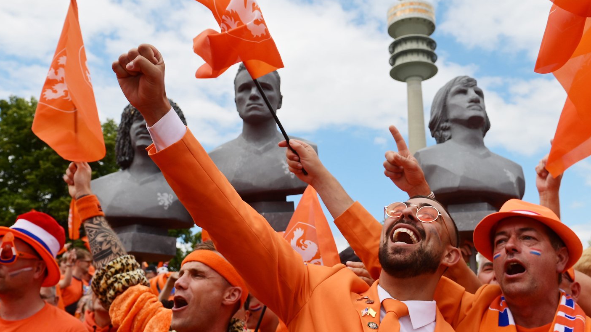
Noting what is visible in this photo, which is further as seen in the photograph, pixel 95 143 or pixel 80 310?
pixel 80 310

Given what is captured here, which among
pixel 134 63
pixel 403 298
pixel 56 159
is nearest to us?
pixel 134 63

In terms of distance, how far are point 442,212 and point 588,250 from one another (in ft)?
7.08

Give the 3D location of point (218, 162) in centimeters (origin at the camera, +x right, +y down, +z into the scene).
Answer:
(-87, -4, 711)

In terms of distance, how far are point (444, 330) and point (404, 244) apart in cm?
43

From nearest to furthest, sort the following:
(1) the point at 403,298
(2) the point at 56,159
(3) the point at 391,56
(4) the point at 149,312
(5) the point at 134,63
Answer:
(5) the point at 134,63 < (1) the point at 403,298 < (4) the point at 149,312 < (2) the point at 56,159 < (3) the point at 391,56

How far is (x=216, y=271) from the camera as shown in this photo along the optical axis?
3.84m

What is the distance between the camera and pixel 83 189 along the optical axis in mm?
4266

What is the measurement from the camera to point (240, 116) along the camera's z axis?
726cm

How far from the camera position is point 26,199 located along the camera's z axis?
25814mm

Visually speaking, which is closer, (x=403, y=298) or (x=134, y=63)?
(x=134, y=63)

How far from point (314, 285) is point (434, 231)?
66 cm

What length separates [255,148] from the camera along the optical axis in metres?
7.09

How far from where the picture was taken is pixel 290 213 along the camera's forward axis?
23.0 feet

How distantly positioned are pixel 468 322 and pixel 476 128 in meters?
4.17

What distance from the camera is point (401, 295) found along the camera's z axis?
9.81 feet

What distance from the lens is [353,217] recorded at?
3554 millimetres

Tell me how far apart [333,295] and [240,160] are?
4250mm

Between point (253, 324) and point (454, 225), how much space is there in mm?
2180

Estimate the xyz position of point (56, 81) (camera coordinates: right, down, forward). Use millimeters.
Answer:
(-1687, -605, 4498)

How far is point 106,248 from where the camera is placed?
159 inches

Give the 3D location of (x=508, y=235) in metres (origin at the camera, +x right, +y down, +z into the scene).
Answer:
(1.10, 0.36, 3.18)
